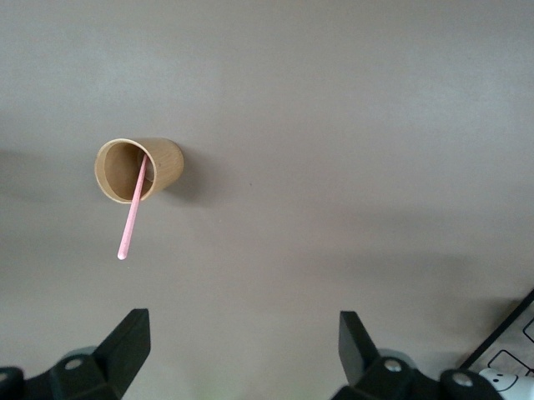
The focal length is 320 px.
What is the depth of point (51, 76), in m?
0.496
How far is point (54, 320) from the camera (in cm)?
58.9
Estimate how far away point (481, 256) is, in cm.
55.6
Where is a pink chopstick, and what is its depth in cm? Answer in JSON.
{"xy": [127, 237], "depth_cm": 35.8}
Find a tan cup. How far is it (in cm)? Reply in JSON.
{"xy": [118, 164], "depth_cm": 44.7}
